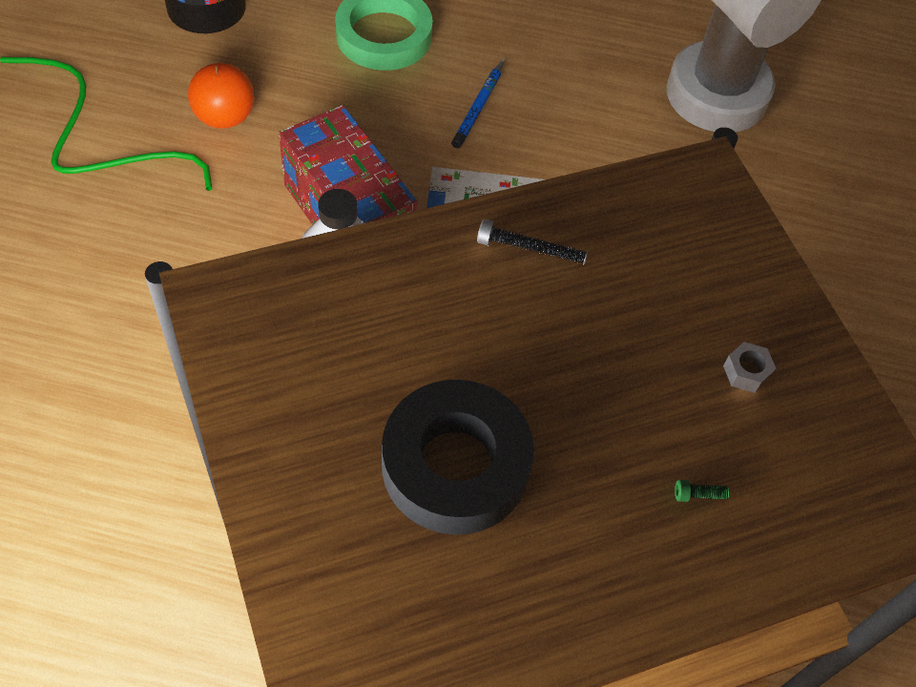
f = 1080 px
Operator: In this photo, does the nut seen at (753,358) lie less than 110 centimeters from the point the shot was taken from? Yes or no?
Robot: yes
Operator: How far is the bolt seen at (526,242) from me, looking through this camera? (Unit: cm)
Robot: 52.9
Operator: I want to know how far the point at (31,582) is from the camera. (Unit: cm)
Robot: 86.9
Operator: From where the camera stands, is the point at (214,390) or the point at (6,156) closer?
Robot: point at (214,390)
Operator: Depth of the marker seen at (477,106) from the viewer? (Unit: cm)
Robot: 115.5
